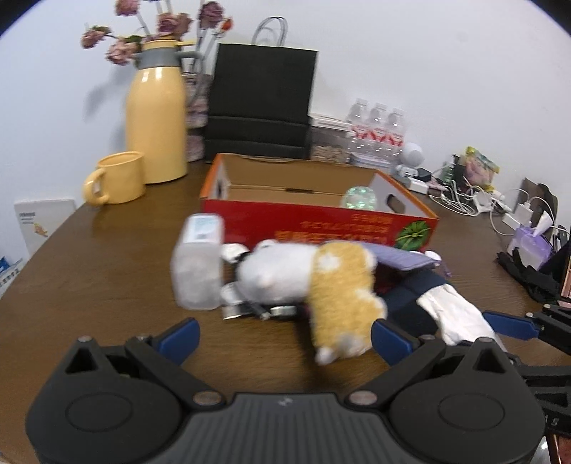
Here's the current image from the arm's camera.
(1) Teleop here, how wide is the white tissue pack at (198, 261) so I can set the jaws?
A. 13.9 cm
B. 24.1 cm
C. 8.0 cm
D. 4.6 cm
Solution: D. 4.6 cm
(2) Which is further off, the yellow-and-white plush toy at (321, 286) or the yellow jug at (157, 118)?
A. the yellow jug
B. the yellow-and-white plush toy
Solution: A. the yellow jug
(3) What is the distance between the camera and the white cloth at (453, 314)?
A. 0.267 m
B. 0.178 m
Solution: B. 0.178 m
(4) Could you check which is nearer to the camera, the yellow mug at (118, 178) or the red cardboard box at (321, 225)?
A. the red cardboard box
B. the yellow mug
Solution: A. the red cardboard box
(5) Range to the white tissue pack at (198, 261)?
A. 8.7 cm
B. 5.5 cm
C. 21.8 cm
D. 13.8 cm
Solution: C. 21.8 cm
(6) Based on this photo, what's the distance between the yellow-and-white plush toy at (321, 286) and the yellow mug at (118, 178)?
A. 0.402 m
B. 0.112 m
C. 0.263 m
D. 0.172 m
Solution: A. 0.402 m
